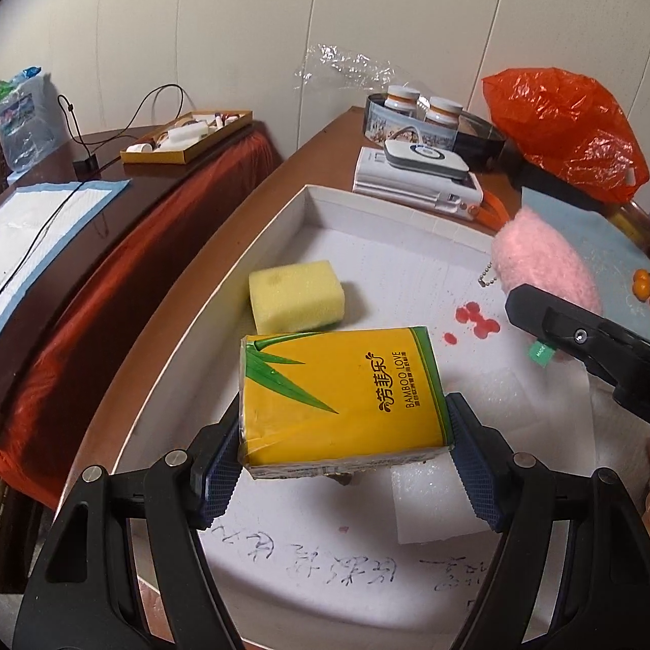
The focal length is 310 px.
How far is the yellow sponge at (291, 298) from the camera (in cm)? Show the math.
Actual size ~ 6.0 cm
Opposite edges: (250, 304), (343, 292)
Size in pixels = sqrt((343 - 250)**2 + (304 - 292)**2) = 94 px
Distance from the camera = focal length * actual size / size in pixels = 310 * 6.0 / 94 = 19.8 cm
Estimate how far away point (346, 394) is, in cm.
10.0
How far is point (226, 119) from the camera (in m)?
0.619
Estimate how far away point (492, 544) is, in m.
0.136
